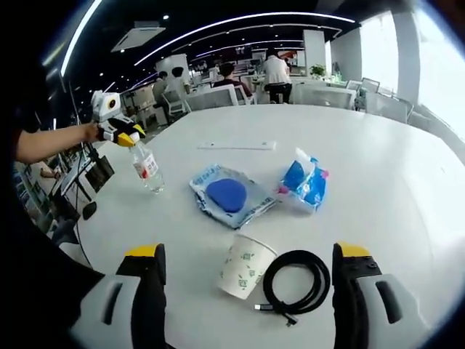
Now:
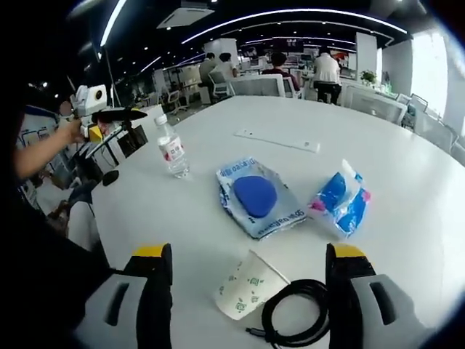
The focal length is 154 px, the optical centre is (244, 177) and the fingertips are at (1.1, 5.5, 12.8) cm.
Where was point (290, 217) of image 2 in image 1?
[262, 204]
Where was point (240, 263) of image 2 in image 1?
[230, 247]
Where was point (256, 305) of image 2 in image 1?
[255, 280]
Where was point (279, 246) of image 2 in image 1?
[259, 230]
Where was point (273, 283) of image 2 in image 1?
[263, 256]
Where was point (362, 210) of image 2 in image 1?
[324, 185]
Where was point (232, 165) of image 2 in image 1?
[202, 174]
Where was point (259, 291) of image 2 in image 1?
[253, 264]
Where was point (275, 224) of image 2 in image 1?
[250, 212]
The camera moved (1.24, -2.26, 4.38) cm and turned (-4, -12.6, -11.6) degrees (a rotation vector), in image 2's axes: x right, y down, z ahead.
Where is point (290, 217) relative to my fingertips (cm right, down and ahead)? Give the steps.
Same point in image 1: (262, 204)
Lens distortion: too large to triangulate
Estimated depth ≈ 26.3 cm
Right of the camera ≈ 8.2 cm
Down from the camera ≈ 7.3 cm
From the fingertips = (right, down, depth) − fingertips = (8.2, 7.3, 26.3) − (1.1, 5.5, 12.8) = (7.1, 1.8, 13.5) cm
Would closing now pinch that exact spot? no
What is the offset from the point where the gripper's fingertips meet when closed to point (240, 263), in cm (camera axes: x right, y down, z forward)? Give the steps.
Same point in image 1: (230, 247)
Lens distortion: too large to triangulate
Estimated depth ≈ 17.1 cm
Right of the camera ≈ -0.5 cm
Down from the camera ≈ 10.8 cm
From the fingertips = (right, down, depth) − fingertips = (-0.5, 10.8, 17.1) − (1.1, 5.5, 12.8) = (-1.6, 5.3, 4.3) cm
Would closing now pinch that exact spot? no
